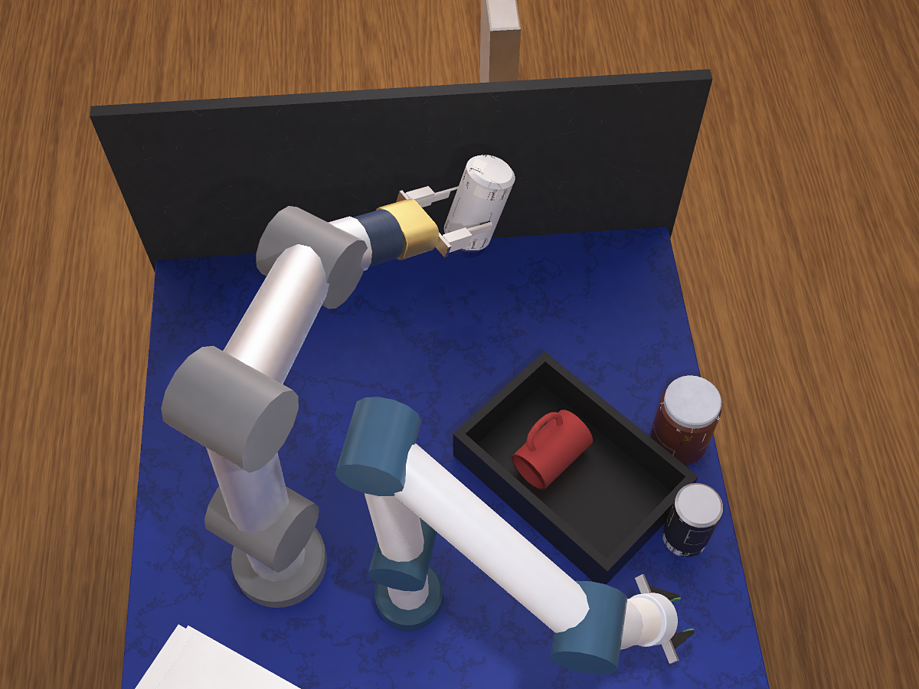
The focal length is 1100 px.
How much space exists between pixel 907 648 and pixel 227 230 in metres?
1.57

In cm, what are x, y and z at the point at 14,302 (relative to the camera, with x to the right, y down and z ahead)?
(-108.3, -10.4, 267.8)

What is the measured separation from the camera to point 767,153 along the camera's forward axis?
9.561 feet

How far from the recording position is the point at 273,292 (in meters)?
1.33

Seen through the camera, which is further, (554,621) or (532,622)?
(532,622)

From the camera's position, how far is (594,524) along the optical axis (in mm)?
1622

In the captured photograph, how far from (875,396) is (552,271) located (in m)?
1.07

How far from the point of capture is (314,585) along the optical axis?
5.107 feet

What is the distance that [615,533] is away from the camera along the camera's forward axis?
1.61 meters

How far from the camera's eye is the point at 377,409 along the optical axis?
1.14m

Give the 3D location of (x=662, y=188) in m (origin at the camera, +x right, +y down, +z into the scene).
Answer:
(0.337, -0.258, 1.821)

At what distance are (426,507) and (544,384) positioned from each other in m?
0.63

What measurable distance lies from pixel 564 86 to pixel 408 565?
72.6cm

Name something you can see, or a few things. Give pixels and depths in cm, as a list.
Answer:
- jar (479, 200): 157.9 cm
- can (691, 520): 149.8 cm

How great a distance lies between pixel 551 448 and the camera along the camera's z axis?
1.61m

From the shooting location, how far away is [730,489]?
7.914 ft

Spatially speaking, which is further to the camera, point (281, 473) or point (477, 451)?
point (477, 451)

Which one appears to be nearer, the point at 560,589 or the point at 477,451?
the point at 560,589
